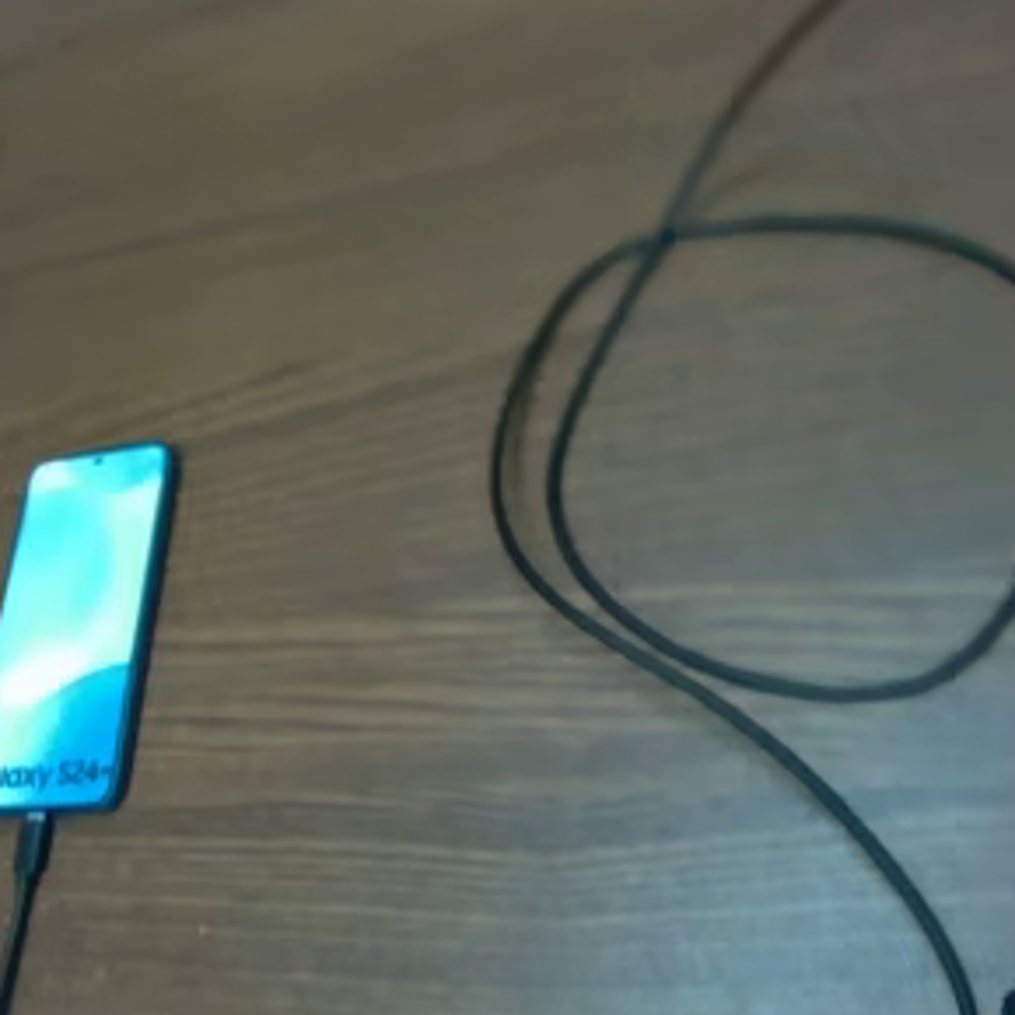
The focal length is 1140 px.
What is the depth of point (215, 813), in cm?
41.9
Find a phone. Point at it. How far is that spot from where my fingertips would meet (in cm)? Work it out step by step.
Where the fingertips would meet: pixel (494, 977), depth ≈ 9.5 cm
Phone: pixel (68, 663), depth ≈ 45.9 cm
Ahead = object depth - fingertip depth = 45.9 - 9.5 = 36.4 cm
Right of the fingertips ≈ -17.3 cm
Down from the fingertips ≈ 0.7 cm
Total distance = sqrt(ahead^2 + right^2 + down^2) = sqrt(36.4^2 + (-17.3)^2 + 0.7^2) = 40.3 cm
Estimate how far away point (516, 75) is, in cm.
52.4
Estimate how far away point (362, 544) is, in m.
0.445
